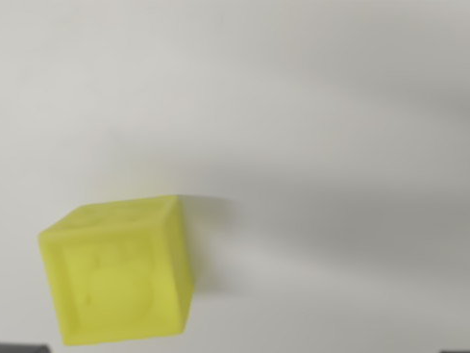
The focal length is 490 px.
* **the small yellow cube at (115, 255) span across:** 6.8 centimeters.
